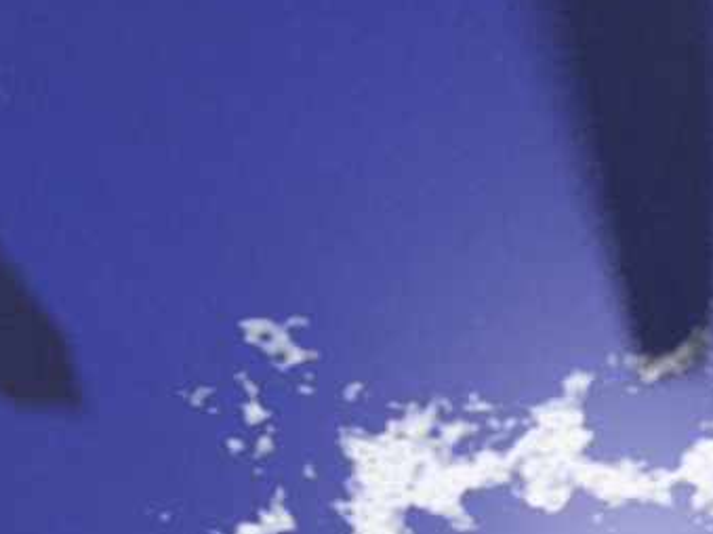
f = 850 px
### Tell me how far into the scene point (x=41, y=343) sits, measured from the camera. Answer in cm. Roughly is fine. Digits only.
10

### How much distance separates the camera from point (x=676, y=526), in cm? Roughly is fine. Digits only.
11

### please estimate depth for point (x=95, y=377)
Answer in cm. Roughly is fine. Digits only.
10

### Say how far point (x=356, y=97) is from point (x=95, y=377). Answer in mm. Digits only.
46

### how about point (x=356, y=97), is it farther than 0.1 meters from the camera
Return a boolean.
False

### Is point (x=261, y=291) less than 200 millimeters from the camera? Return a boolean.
True

